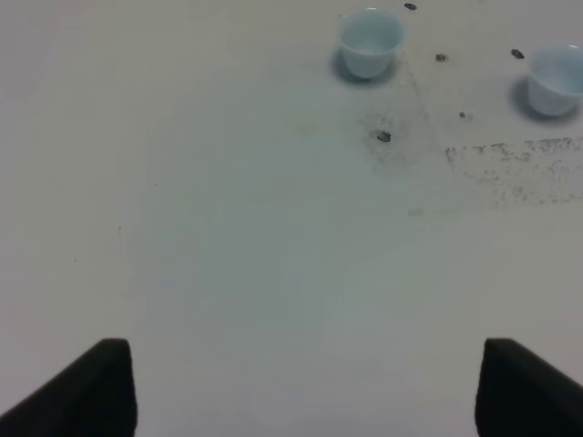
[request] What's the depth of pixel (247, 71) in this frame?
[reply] Approximately 50.9 centimeters.
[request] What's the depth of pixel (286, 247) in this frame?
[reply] Approximately 41.0 centimeters.
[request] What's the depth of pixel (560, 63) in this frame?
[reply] Approximately 48.2 centimeters.
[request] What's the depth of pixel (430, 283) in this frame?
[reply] Approximately 39.5 centimeters.
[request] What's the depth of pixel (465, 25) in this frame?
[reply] Approximately 54.8 centimeters.
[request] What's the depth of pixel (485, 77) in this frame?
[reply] Approximately 51.0 centimeters.
